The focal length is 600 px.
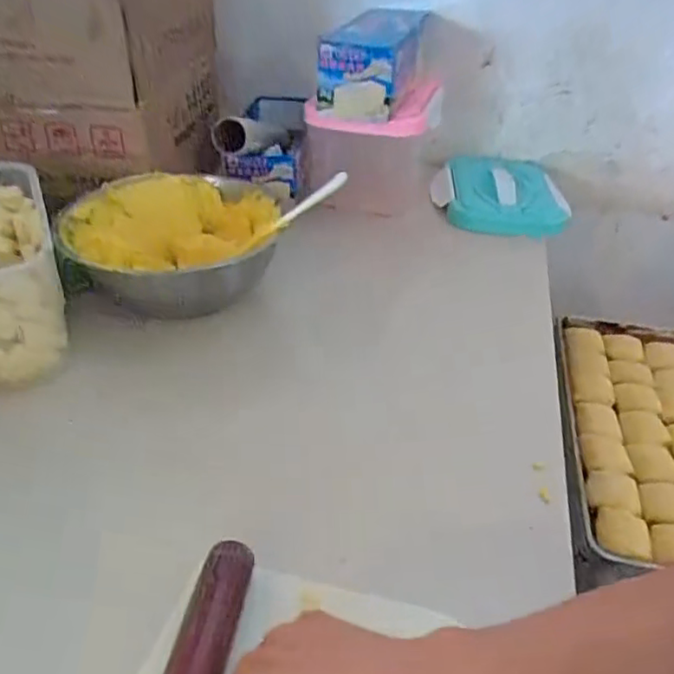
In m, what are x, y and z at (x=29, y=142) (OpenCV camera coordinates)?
(-0.322, -0.203, 0.631)

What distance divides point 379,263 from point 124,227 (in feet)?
1.02

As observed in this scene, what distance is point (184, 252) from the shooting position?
65.6 cm

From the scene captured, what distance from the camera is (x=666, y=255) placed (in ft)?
3.15

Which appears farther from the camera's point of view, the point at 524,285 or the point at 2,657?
the point at 524,285

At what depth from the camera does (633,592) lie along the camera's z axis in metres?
0.29

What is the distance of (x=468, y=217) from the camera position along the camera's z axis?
766 mm

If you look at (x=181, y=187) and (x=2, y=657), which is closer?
(x=2, y=657)

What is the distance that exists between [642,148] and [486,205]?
1.035 ft

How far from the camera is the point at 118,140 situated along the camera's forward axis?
25.62 inches

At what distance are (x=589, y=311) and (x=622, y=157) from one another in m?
0.25

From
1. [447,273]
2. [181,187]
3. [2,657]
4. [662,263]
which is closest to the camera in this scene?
[2,657]

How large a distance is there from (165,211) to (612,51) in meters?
0.64

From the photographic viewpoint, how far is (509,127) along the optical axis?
0.90 m

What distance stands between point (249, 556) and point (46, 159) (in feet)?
1.63

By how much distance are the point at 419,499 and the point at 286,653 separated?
1.397 feet

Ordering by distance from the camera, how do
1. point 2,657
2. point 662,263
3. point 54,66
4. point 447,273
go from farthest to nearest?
1. point 662,263
2. point 447,273
3. point 54,66
4. point 2,657

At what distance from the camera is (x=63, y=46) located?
578 mm

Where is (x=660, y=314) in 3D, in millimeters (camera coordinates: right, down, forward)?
(534, -38, 995)

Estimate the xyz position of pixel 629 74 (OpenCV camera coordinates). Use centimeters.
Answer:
(43.0, -38.6, 88.7)

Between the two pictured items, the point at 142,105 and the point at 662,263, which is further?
the point at 662,263

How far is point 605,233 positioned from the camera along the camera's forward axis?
961mm

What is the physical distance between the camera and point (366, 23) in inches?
32.41
